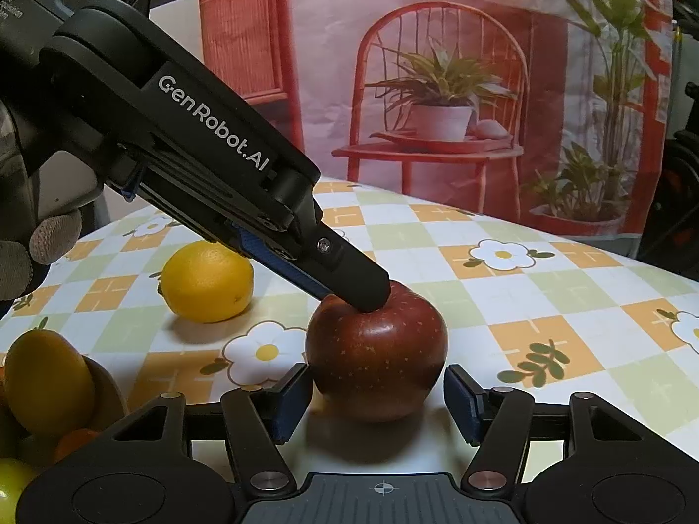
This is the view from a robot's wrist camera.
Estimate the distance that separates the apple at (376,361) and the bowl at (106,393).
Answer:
The distance is about 142 millimeters.
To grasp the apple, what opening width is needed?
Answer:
Close to 51 millimeters.
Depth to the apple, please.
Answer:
Approximately 119 millimeters.
